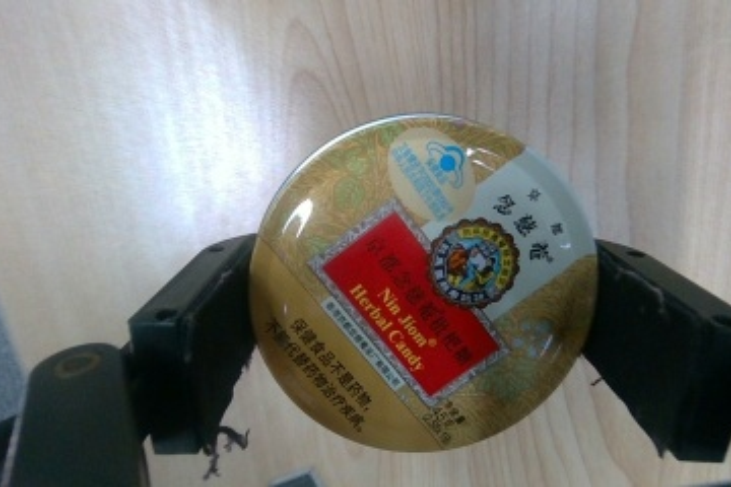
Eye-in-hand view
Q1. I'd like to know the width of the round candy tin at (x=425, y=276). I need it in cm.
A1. 6.7

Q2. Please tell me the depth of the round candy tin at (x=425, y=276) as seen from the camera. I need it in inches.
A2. 3.3

